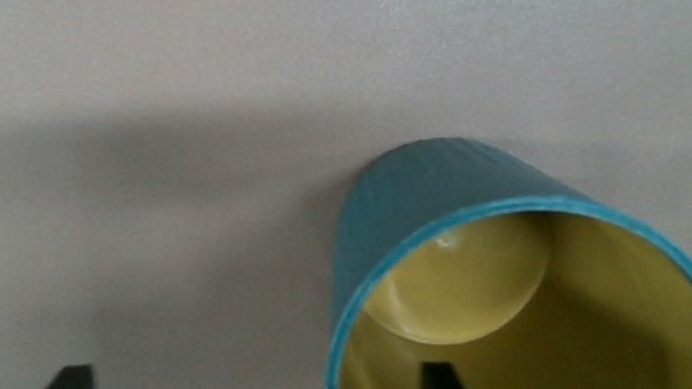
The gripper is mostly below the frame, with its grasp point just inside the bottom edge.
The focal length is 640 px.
**Question:** Please report the distance between the fingertips and the cup. Use mm.
**Answer:** 92mm from the fingertips.

